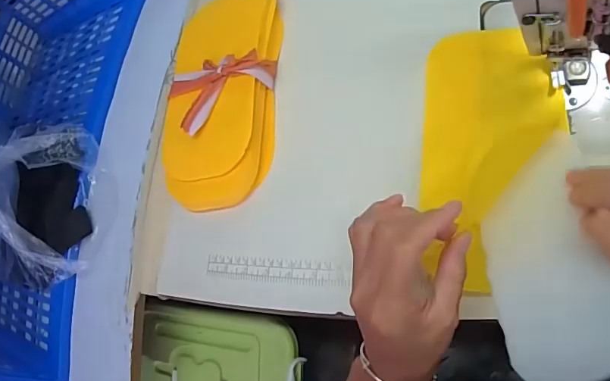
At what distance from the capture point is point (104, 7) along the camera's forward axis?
0.746 metres

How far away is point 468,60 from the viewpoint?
1.237 feet

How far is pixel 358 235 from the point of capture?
28.9 cm

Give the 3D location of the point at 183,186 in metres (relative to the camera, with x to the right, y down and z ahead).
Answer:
(-0.130, -0.002, 0.485)

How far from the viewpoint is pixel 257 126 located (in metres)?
0.458

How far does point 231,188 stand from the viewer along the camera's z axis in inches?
18.08

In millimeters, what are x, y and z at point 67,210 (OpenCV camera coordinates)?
(-337, 35, 596)

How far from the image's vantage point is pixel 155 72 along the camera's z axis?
0.602 meters

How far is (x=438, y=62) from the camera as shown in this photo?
38.8cm

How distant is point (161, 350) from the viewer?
622 millimetres

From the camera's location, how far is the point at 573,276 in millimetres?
232

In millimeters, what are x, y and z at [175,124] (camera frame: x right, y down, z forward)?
(-143, -68, 491)
